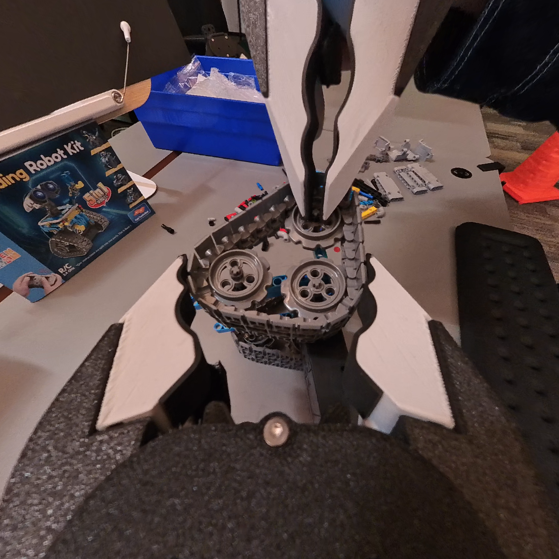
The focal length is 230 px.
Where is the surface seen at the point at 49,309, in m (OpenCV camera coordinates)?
(-0.264, 0.034, 0.269)

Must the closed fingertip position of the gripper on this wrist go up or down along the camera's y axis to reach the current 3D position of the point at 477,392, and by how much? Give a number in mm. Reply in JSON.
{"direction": "down", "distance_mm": 45}

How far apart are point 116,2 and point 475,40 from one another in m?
0.372

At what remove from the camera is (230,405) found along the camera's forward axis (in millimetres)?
214

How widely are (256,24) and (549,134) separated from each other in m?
3.199

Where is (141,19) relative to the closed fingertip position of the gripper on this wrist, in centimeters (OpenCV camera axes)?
(-17.1, -30.7, 13.8)

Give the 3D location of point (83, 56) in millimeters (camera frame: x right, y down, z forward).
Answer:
(-213, -243, 255)

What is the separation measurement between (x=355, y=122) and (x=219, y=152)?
404mm

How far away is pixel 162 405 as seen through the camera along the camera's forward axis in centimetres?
6.0

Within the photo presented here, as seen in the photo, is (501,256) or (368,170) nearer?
(501,256)

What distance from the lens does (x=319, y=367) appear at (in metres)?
0.136

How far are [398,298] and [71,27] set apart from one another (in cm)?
40.6

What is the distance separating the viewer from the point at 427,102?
0.613 m

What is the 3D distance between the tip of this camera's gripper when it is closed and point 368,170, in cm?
37.2

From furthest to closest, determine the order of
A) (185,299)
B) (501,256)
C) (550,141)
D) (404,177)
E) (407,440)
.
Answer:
1. (550,141)
2. (404,177)
3. (501,256)
4. (185,299)
5. (407,440)

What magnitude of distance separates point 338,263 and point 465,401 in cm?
25.2

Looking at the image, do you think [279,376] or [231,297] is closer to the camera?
[231,297]

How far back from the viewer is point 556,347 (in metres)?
0.223

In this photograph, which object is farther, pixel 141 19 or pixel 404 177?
pixel 404 177

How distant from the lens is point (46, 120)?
231 mm

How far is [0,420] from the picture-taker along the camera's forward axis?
0.206 m

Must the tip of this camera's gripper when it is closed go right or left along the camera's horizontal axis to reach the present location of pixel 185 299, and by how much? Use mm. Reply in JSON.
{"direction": "left", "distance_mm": 39}

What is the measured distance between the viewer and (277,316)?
0.359ft

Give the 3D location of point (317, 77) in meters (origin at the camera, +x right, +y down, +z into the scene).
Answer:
(0.021, -0.110, 0.128)

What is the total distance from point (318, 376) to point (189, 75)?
0.628 metres

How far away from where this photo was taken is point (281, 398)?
0.711 ft

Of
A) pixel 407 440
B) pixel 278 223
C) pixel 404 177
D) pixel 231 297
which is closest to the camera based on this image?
pixel 407 440
